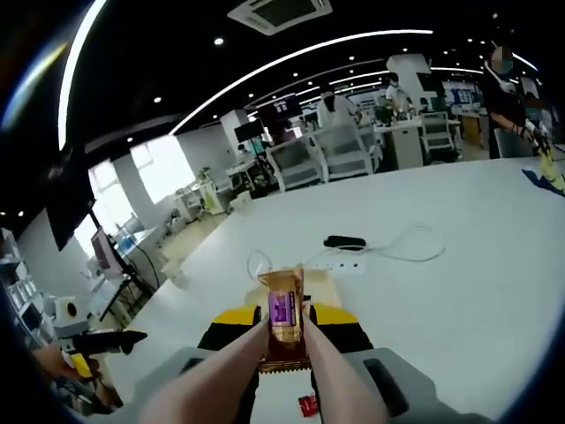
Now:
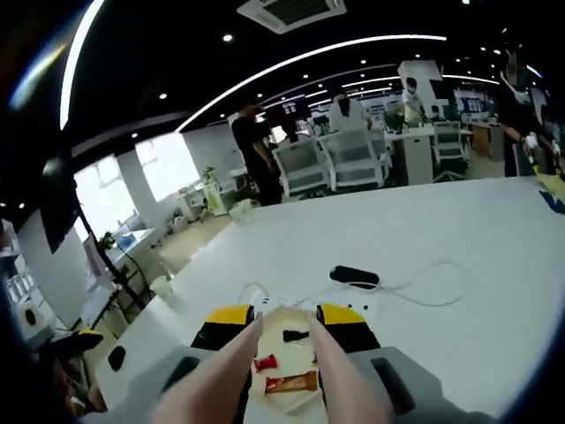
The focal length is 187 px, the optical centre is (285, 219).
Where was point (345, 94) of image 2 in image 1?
[333, 91]
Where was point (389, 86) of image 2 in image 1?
[379, 80]
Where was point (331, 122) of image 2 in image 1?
[319, 119]
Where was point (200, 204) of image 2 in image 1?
[197, 204]
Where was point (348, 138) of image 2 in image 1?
[338, 133]
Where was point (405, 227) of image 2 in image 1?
[388, 203]
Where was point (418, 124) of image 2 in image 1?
[406, 116]
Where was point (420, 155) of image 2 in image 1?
[409, 146]
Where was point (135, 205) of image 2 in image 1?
[133, 208]
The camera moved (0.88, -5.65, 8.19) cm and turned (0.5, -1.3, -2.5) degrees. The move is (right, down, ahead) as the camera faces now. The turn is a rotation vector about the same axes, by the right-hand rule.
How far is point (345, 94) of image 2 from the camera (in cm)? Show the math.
Match in image 1: (333, 91)
Lens distortion: too large to triangulate
Depth by eye ≈ 161.8 cm
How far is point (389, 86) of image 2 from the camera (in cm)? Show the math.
Match in image 1: (379, 80)
Lens distortion: too large to triangulate
Depth by eye ≈ 404.6 cm
